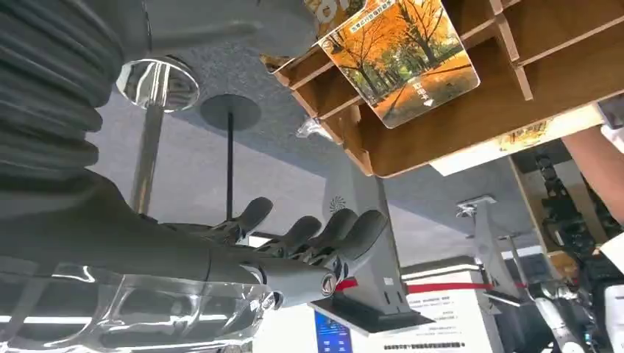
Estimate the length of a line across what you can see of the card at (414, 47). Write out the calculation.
True size ≈ 5.3 cm
Opposite edges: (350, 81), (452, 28)
Apparent size = √((452 - 350)² + (81 - 28)²) = 115 px
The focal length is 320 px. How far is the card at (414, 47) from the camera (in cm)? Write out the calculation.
Distance = focal length × true size / apparent size = 320 × 5.3 / 115 = 14.7 cm
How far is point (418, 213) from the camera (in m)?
3.40
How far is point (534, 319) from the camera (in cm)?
495.9
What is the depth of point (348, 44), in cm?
15.4
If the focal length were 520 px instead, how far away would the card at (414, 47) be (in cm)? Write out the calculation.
Distance = focal length × true size / apparent size = 520 × 5.3 / 115 = 24.0 cm
